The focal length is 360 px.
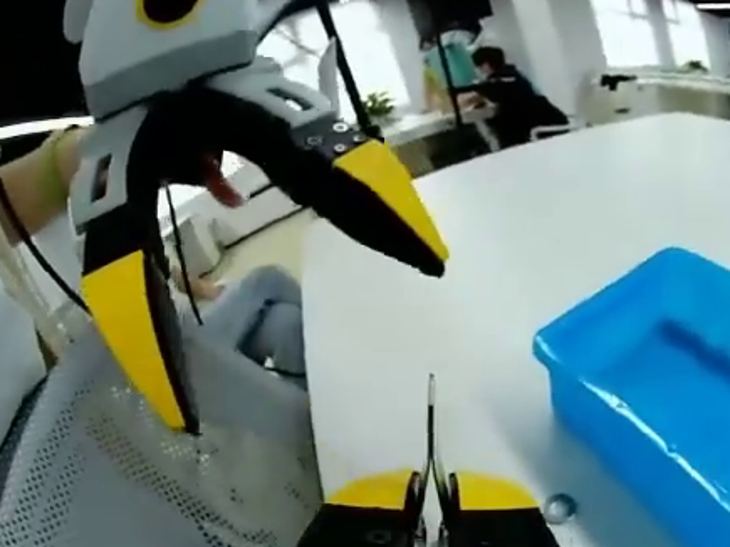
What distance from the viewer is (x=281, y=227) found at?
393.2 centimetres

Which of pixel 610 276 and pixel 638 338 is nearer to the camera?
pixel 638 338

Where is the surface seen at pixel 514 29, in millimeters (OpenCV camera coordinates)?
(1581, -2951, 3193)

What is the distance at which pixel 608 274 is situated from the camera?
235 millimetres

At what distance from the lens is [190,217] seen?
11.715 ft

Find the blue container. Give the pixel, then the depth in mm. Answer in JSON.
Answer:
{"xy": [719, 432], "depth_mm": 91}

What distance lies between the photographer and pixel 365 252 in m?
0.45

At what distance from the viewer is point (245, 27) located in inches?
4.62

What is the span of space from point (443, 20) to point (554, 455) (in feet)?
5.97

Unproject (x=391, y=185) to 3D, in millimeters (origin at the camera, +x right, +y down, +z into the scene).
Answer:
(8, -27, 105)

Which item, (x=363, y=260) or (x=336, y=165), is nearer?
(x=336, y=165)

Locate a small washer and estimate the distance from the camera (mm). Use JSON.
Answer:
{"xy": [559, 507], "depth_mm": 113}

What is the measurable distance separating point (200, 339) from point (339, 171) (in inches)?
6.71

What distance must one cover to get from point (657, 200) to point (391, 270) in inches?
12.80

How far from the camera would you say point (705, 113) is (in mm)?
1757

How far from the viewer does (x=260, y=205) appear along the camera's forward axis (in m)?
3.96

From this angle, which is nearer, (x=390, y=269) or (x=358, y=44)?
(x=390, y=269)

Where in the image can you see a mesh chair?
(108, 542)

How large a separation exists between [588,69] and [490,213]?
144.39 inches

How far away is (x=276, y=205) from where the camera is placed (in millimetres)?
3983
